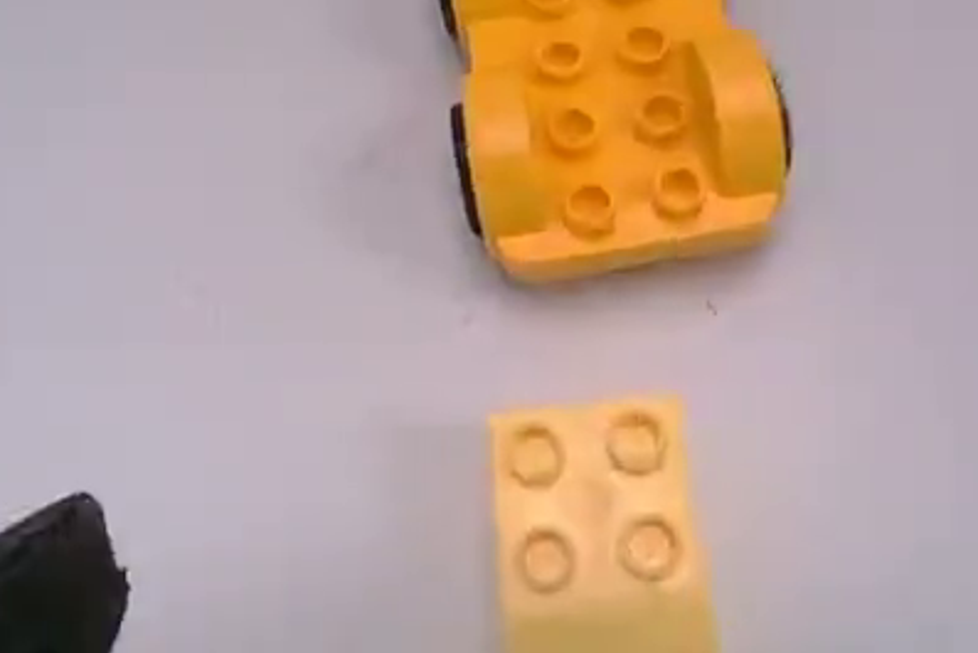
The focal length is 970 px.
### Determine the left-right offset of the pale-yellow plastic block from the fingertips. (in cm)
0.4 cm right

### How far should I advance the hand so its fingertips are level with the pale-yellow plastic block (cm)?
3.5 cm

